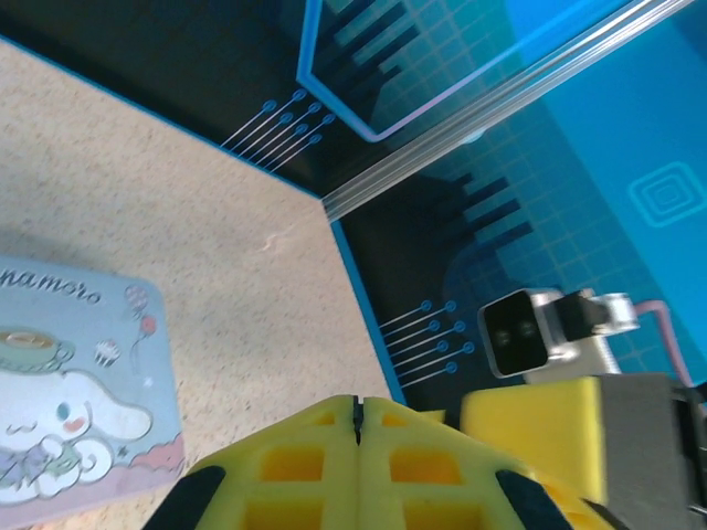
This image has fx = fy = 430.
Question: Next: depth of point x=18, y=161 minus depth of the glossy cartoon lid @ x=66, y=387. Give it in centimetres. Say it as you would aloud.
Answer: twelve centimetres

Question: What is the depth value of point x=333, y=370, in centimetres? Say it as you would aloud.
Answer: fifty-seven centimetres

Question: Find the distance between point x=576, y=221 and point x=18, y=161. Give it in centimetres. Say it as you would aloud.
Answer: sixty-eight centimetres

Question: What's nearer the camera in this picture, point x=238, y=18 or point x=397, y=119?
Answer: point x=238, y=18

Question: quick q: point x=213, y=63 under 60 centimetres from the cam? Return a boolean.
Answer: true

